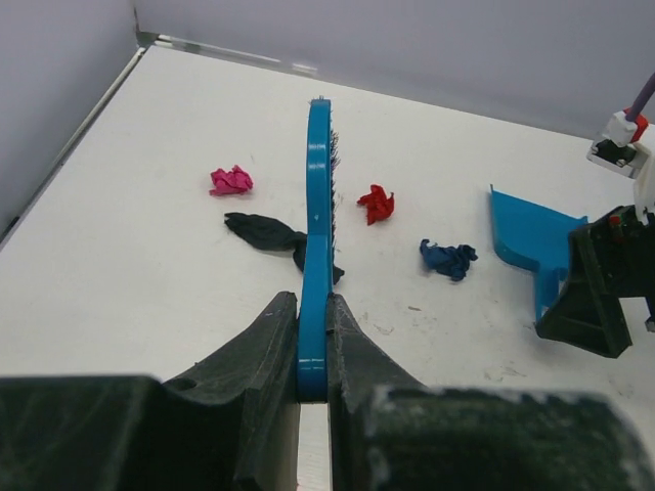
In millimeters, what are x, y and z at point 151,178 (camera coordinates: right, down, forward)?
(-193, -74, 487)

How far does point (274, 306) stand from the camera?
0.12m

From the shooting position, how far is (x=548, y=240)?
508 mm

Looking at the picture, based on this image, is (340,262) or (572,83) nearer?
(340,262)

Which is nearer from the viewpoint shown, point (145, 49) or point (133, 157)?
point (133, 157)

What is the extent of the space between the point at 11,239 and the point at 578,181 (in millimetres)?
669

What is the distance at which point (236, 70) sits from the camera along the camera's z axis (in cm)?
63.2

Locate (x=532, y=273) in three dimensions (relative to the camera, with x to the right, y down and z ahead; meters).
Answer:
(0.226, 0.031, 0.486)

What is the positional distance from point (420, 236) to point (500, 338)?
13.6 centimetres

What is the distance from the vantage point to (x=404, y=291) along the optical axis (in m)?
0.45

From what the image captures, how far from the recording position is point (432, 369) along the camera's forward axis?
399 mm

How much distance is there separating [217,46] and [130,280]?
425mm

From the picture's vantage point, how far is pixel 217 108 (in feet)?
1.88

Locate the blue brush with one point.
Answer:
(316, 174)

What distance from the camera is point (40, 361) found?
1.160 feet

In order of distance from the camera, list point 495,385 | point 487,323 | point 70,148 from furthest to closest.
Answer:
1. point 70,148
2. point 487,323
3. point 495,385

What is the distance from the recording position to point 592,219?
55.3 cm

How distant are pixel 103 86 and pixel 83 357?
1.345ft
